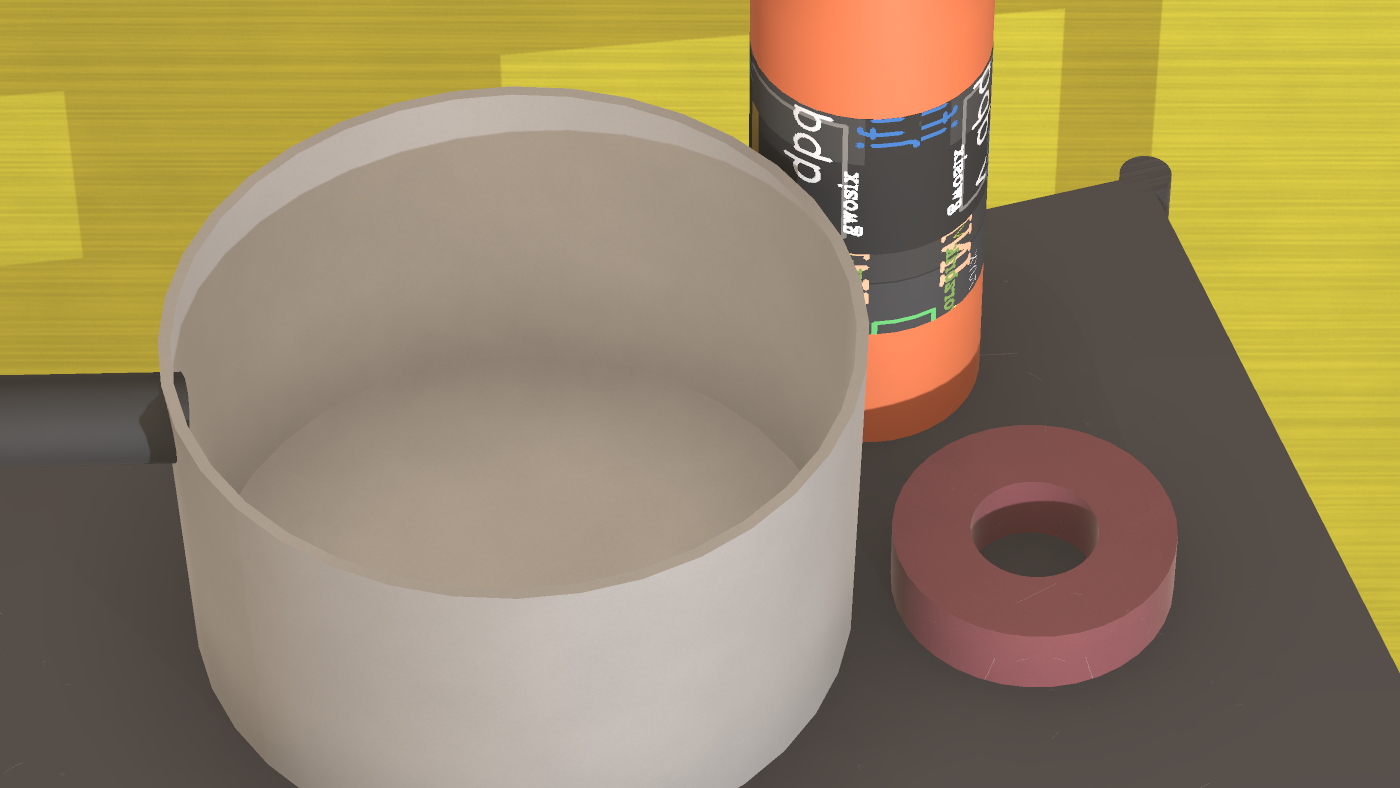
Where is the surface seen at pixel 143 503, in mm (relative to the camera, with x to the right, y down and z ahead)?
(-142, 28, 1483)

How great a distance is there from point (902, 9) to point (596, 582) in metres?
0.163

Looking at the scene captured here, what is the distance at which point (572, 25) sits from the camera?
1.889 meters

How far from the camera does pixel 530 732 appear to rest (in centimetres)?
137.0

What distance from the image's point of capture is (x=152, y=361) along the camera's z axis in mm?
2003

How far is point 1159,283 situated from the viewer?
1535 millimetres

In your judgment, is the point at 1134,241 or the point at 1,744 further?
the point at 1134,241

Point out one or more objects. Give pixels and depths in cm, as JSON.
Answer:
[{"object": "pot", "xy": [503, 437], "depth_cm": 149.3}]

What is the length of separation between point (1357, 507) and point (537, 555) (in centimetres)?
65.4

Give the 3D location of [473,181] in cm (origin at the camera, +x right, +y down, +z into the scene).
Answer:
(-5.7, -5.4, 146.7)

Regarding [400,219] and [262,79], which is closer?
[400,219]

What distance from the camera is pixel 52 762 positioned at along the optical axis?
4.673ft

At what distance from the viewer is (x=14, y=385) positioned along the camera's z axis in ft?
4.502

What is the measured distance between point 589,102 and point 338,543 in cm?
12.9

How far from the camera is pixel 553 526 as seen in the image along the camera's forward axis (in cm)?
147.1

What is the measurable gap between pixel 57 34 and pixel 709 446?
47.1 cm

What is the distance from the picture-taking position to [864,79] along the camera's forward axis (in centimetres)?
140.3

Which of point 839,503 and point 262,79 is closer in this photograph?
point 839,503
